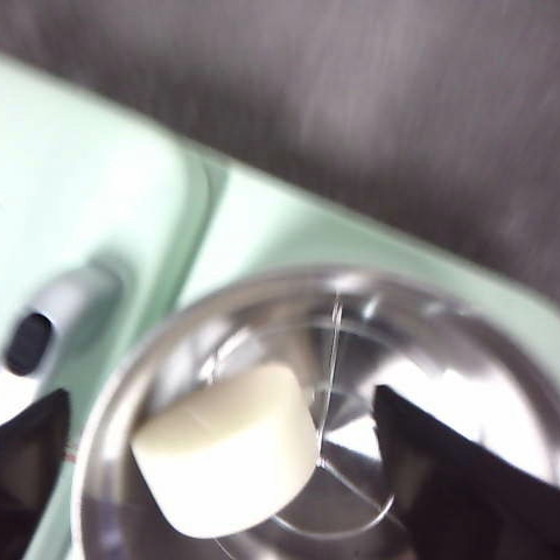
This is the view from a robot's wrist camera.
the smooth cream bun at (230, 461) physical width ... 58 mm.
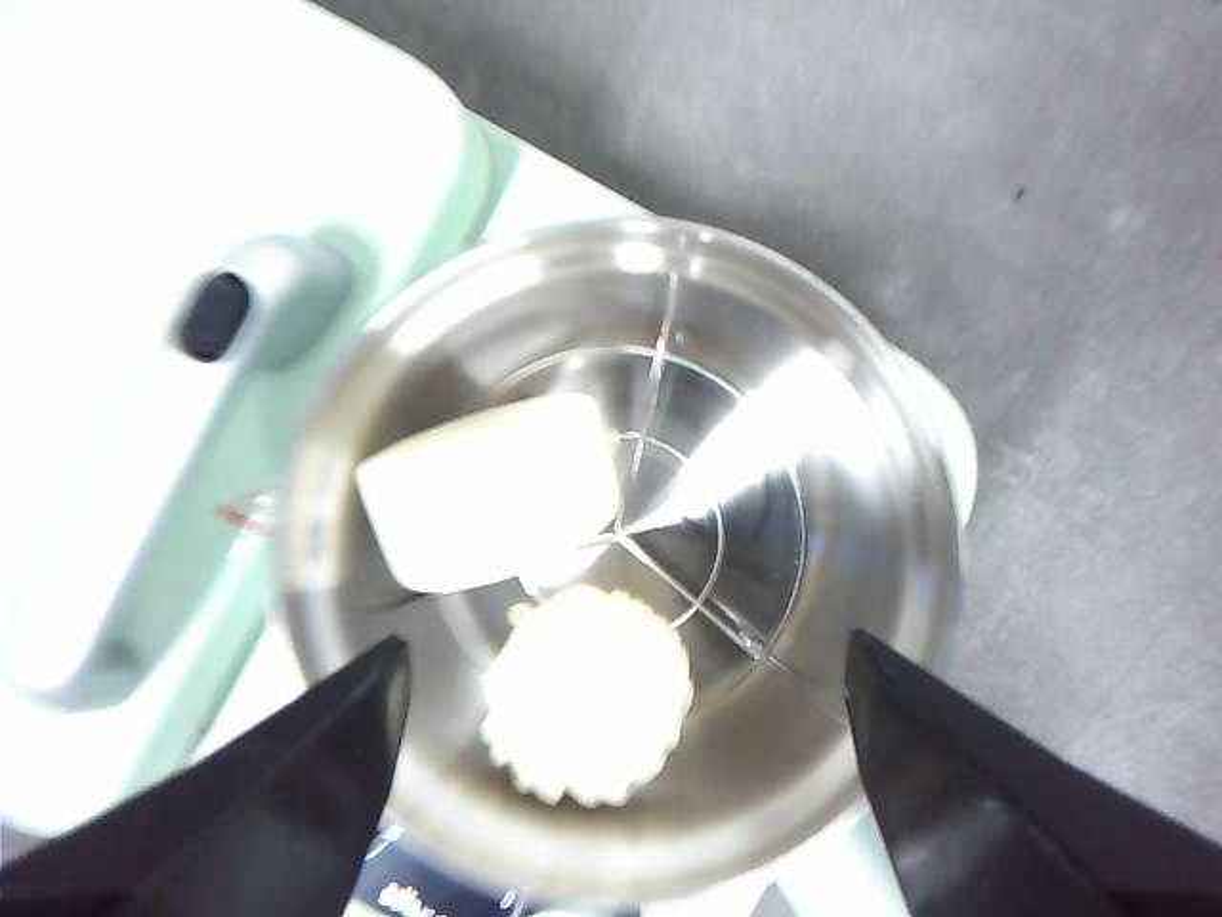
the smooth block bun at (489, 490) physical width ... 39 mm.
